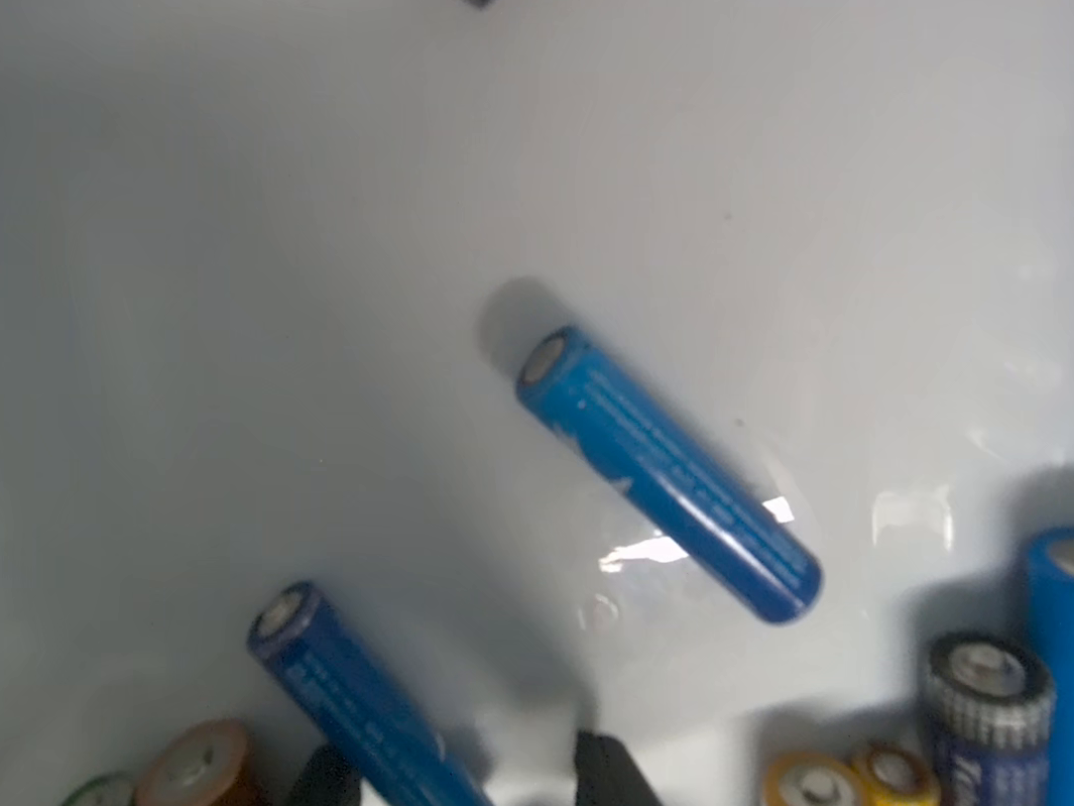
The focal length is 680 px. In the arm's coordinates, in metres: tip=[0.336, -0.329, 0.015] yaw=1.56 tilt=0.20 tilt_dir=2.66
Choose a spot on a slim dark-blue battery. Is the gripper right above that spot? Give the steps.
Slim dark-blue battery: pixel (371, 724)
Going straight down, the gripper lands at: (470, 738)
Offset right in the image: about -0.013 m
Offset up in the image: about 0.011 m
Image right, in the arm's axes = (cos(yaw), sin(yaw)) = (cos(1.56), sin(1.56)) = (0.011, 1.000)
Image up, in the arm's axes = (-sin(yaw), cos(yaw)) = (-1.000, 0.011)
Move = offset right * image right + offset up * image up = -0.013 * (0.011, 1.000) + 0.011 * (-1.000, 0.011) = (-0.011, -0.013) m
New position = tip + move = (0.336, -0.329) + (-0.011, -0.013) = (0.325, -0.342) m
Length of the move = sqrt((-0.011)^2 + (-0.013)^2) = 0.017 m
Lined up (within 0.02 m)? 0.017 < 0.02, so yes
